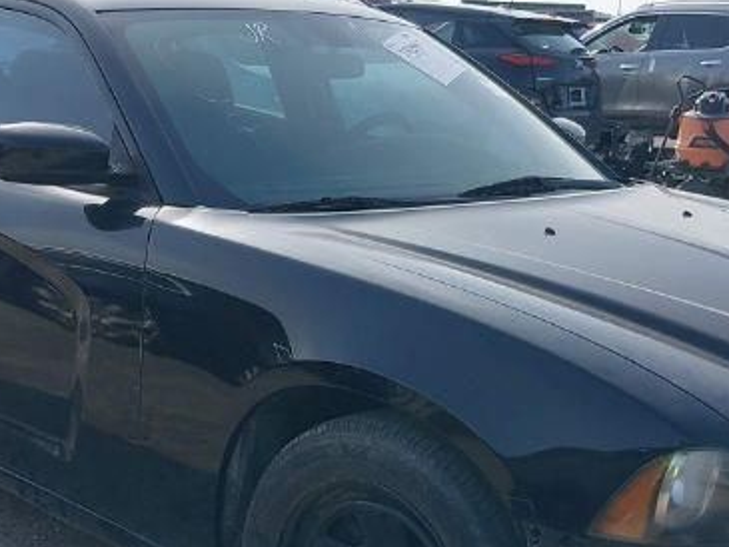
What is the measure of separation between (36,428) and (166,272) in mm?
681

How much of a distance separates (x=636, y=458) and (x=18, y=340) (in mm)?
1775

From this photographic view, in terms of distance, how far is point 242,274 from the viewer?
304 centimetres

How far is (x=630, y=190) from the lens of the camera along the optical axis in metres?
4.08

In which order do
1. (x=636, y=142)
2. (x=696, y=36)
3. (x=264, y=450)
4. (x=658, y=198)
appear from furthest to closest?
(x=696, y=36) → (x=636, y=142) → (x=658, y=198) → (x=264, y=450)

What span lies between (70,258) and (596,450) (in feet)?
4.92

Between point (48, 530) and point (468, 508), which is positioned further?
point (48, 530)

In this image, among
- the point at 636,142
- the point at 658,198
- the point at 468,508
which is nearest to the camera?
the point at 468,508

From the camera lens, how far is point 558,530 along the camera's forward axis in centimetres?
250

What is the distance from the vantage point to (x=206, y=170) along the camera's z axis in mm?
3370

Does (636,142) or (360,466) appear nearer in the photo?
(360,466)

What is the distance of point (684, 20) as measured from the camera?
49.4 feet

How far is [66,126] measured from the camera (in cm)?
345

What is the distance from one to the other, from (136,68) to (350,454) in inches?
50.3

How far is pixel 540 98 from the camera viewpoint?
12717 mm

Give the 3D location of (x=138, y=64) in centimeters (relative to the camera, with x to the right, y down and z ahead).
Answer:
(-57, -52, 355)

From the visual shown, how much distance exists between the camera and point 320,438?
2867mm

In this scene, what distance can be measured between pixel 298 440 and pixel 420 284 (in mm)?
424

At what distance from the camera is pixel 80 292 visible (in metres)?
3.37

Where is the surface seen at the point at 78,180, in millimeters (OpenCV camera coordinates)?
(-680, -219, 3328)

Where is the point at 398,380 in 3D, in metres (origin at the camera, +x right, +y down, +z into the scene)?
(0.07, 0.21, 2.70)

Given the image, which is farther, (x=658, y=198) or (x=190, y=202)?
(x=658, y=198)

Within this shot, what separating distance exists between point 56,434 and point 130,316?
1.51ft
